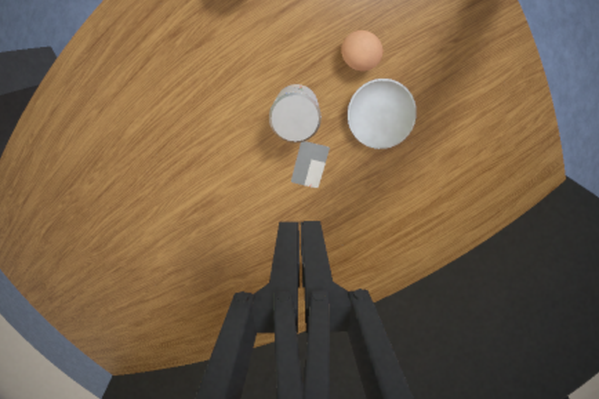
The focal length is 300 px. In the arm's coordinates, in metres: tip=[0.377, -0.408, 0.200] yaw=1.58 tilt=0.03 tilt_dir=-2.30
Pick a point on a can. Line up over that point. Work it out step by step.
Can: pixel (296, 113)
Spot straight below the gripper: (301, 118)
Offset right in the image: about -0.008 m
Offset up in the image: about 0.007 m
Image right, in the arm's axes = (cos(yaw), sin(yaw)) = (cos(1.58), sin(1.58)) = (-0.009, 1.000)
Image up, in the arm's axes = (-sin(yaw), cos(yaw)) = (-1.000, -0.009)
Move = offset right * image right + offset up * image up = -0.008 * (-0.009, 1.000) + 0.007 * (-1.000, -0.009) = (-0.007, -0.008) m
Goal = tip + move = (0.377, -0.408) + (-0.007, -0.008) = (0.370, -0.416) m
Distance to move = sqrt((-0.007)^2 + (-0.008)^2) = 0.011 m
Lined up to begin with (within 0.02 m)? 0.011 < 0.02, so yes
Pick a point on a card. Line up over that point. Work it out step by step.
Card: pixel (309, 164)
Spot straight below the gripper: (301, 118)
Offset right in the image: about 0.012 m
Offset up in the image: about -0.113 m
Image right, in the arm's axes = (cos(yaw), sin(yaw)) = (cos(1.58), sin(1.58)) = (-0.009, 1.000)
Image up, in the arm's axes = (-sin(yaw), cos(yaw)) = (-1.000, -0.009)
Move = offset right * image right + offset up * image up = 0.012 * (-0.009, 1.000) + (-0.113) * (-1.000, -0.009) = (0.113, 0.013) m
Goal = tip + move = (0.377, -0.408) + (0.113, 0.013) = (0.490, -0.395) m
Distance to move = sqrt(0.113^2 + 0.013^2) = 0.114 m
Lined up to begin with (within 0.02 m)? 0.114 >= 0.02, so no
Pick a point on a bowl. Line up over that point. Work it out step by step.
Bowl: pixel (381, 113)
Spot straight below the gripper: (301, 118)
Offset right in the image: about 0.143 m
Offset up in the image: about -0.016 m
Image right, in the arm's axes = (cos(yaw), sin(yaw)) = (cos(1.58), sin(1.58)) = (-0.009, 1.000)
Image up, in the arm's axes = (-sin(yaw), cos(yaw)) = (-1.000, -0.009)
Move = offset right * image right + offset up * image up = 0.143 * (-0.009, 1.000) + (-0.016) * (-1.000, -0.009) = (0.015, 0.143) m
Goal = tip + move = (0.377, -0.408) + (0.015, 0.143) = (0.392, -0.265) m
Distance to move = sqrt(0.015^2 + 0.143^2) = 0.144 m
Lined up to begin with (within 0.02 m)? 0.144 >= 0.02, so no
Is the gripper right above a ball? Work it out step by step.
Ball: pixel (362, 50)
Spot straight below the gripper: (301, 118)
Offset right in the image: about 0.093 m
Offset up in the image: about 0.095 m
Image right, in the arm's axes = (cos(yaw), sin(yaw)) = (cos(1.58), sin(1.58)) = (-0.009, 1.000)
Image up, in the arm's axes = (-sin(yaw), cos(yaw)) = (-1.000, -0.009)
Move = offset right * image right + offset up * image up = 0.093 * (-0.009, 1.000) + 0.095 * (-1.000, -0.009) = (-0.096, 0.092) m
Goal = tip + move = (0.377, -0.408) + (-0.096, 0.092) = (0.281, -0.316) m
Distance to move = sqrt((-0.096)^2 + 0.092^2) = 0.133 m
Lined up (within 0.02 m)? 0.133 >= 0.02, so no
